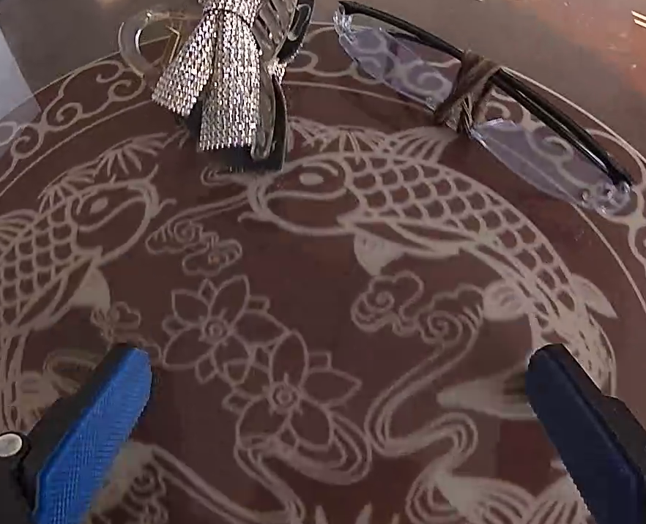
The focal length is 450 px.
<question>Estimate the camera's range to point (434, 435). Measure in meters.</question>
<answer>0.110m</answer>
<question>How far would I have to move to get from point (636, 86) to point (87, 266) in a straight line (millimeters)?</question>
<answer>264mm</answer>
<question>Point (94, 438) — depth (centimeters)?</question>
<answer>8.3cm</answer>
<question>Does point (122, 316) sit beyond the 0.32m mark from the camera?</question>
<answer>no</answer>
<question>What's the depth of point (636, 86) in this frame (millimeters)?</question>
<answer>181mm</answer>
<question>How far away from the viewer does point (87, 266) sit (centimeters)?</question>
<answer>13.8cm</answer>
